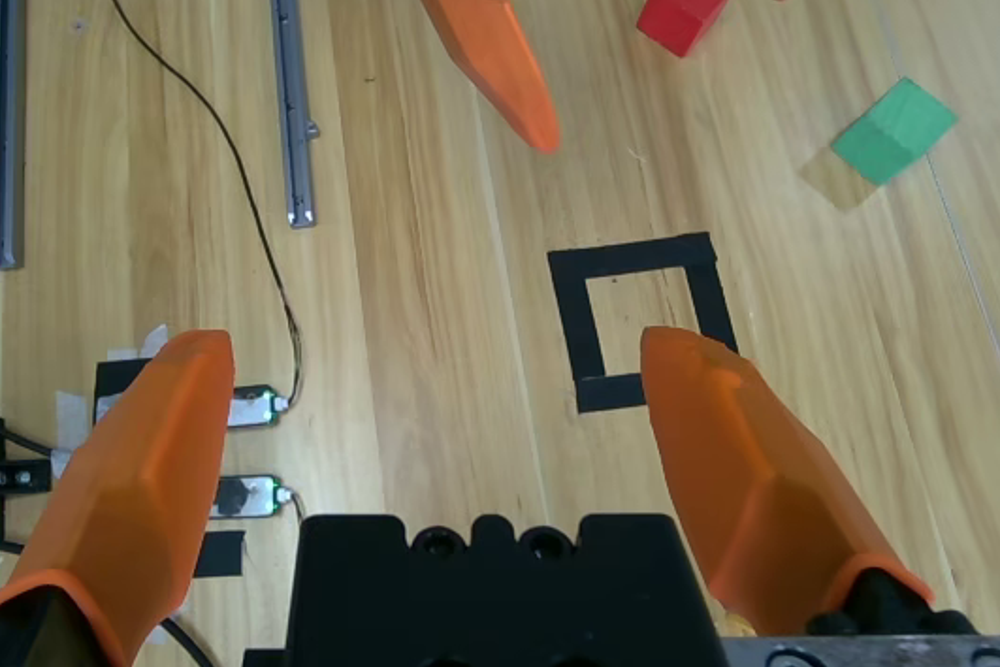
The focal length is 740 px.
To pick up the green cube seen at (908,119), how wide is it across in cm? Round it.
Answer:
approximately 4 cm
